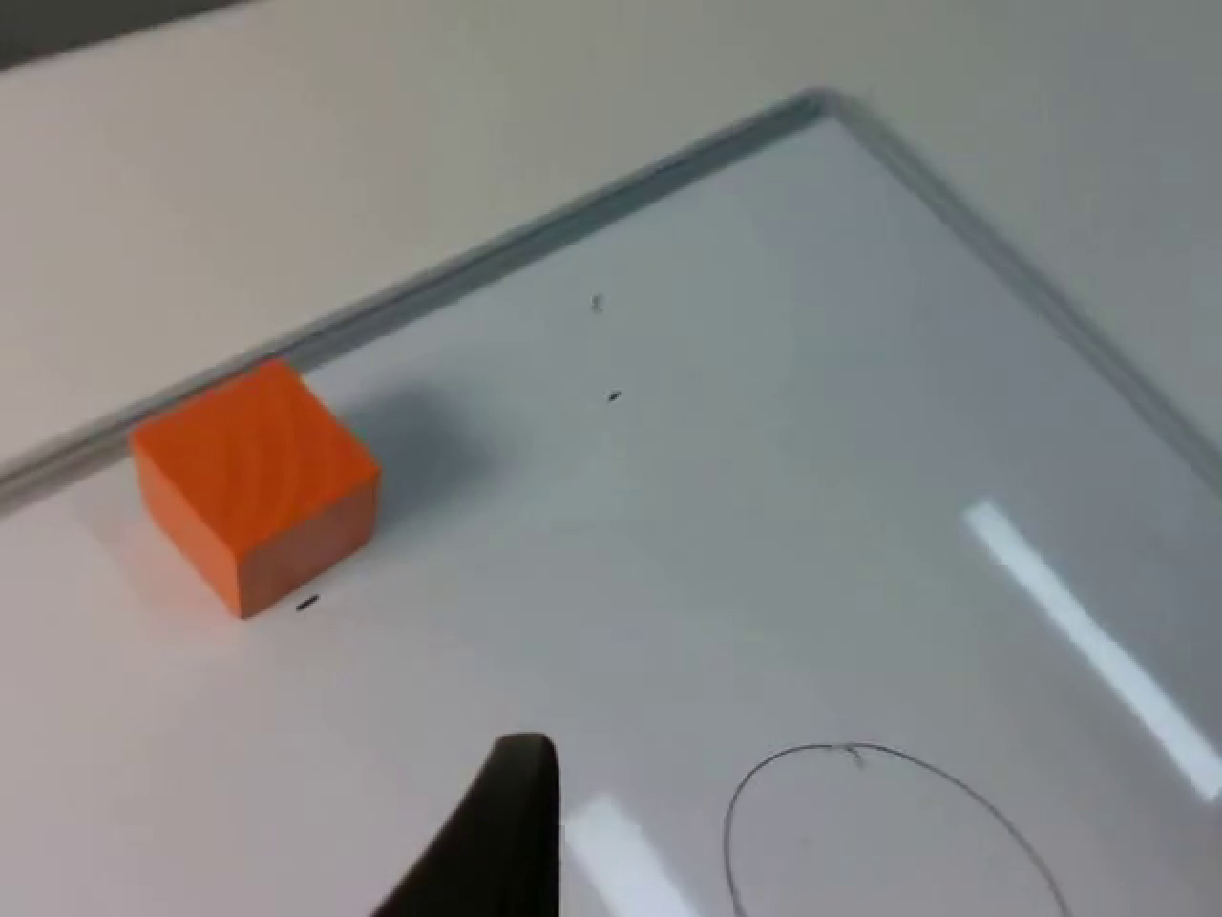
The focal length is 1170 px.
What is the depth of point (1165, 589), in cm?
47.1
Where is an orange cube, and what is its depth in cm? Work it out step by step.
Position in the image: (256, 482)
Edge pixels: (202, 394), (317, 572)
Span in the image = √((317 - 202)² + (572 - 394)²) = 212 px
Actual span ≈ 6.5 cm
Depth = focal length · actual span / span in the image = 1170 · 6.5 / 212 = 35.9 cm
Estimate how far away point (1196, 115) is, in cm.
65.7
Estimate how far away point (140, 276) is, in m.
0.427
